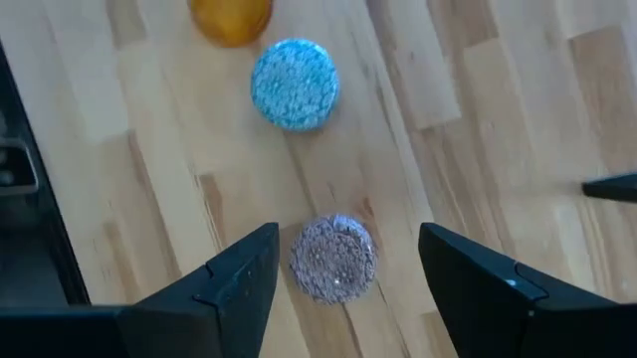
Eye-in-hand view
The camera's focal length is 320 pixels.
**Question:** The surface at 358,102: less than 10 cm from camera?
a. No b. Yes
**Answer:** a

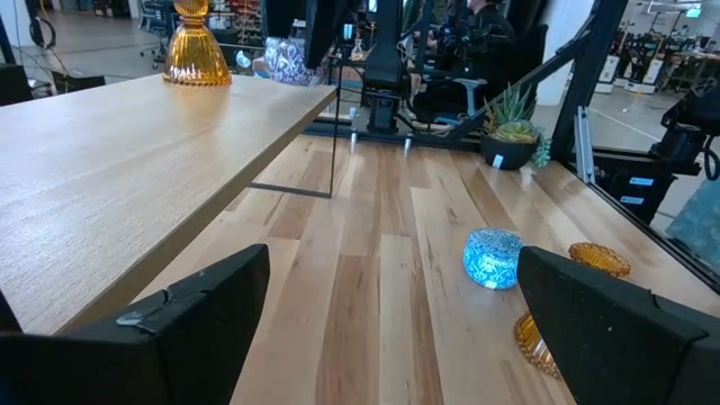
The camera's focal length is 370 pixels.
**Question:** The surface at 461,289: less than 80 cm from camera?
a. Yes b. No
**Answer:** a

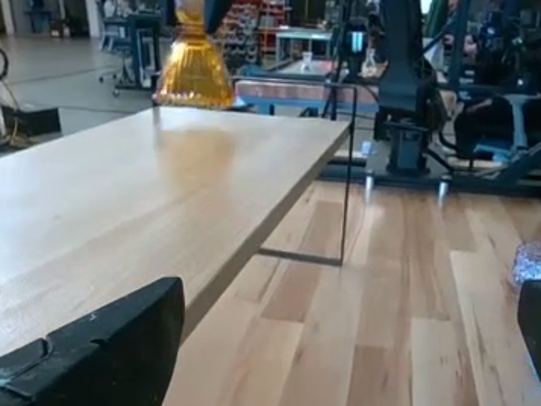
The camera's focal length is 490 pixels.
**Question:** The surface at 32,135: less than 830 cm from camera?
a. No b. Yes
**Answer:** b

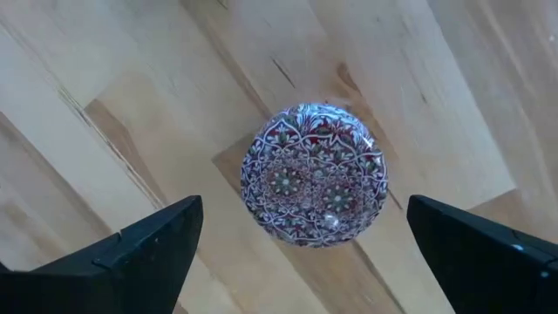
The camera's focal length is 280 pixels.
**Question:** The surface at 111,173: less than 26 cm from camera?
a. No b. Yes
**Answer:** b

